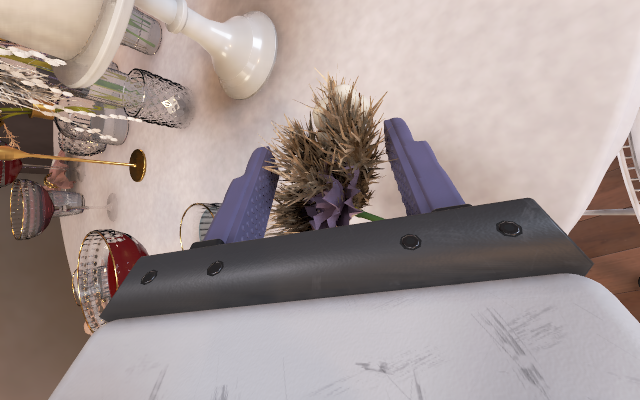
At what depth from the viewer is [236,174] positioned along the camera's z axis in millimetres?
420

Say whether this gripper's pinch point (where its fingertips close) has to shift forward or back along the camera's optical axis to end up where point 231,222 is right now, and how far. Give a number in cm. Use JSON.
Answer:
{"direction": "back", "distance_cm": 4.8}

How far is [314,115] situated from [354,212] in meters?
0.056

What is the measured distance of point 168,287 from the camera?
0.219 feet

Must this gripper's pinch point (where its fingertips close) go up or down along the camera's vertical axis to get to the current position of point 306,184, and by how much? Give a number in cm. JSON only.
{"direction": "down", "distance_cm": 2.3}

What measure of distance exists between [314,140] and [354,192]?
0.154ft

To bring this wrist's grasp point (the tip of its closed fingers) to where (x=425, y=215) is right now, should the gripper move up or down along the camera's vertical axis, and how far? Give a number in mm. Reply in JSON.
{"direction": "down", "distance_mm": 34}

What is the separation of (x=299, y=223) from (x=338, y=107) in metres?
0.073

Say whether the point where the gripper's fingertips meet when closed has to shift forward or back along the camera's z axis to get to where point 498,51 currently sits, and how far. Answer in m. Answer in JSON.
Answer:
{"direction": "forward", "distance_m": 0.081}

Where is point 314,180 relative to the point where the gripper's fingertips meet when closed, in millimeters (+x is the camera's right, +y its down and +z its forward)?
(-7, 21, -26)

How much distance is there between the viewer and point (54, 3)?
0.187m

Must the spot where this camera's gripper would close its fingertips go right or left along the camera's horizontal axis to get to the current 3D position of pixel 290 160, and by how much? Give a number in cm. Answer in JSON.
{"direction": "left", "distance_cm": 2.0}

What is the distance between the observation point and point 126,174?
2.096ft

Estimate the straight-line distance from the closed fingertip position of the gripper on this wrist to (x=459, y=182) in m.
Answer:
0.165

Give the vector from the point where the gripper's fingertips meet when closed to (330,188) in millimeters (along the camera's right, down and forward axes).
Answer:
(1, 24, -19)

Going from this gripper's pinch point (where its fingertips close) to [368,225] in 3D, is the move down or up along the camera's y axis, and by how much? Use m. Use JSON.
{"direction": "down", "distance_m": 0.037}

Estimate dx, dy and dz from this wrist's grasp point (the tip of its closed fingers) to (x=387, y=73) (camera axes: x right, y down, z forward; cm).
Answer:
(7.1, -11.1, 13.5)

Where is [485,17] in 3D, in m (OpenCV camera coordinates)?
(0.154, -0.169, 0.236)

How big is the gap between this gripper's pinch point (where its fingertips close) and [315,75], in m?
0.230

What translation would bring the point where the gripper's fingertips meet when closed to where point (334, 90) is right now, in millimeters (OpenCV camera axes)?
(3, -27, -17)
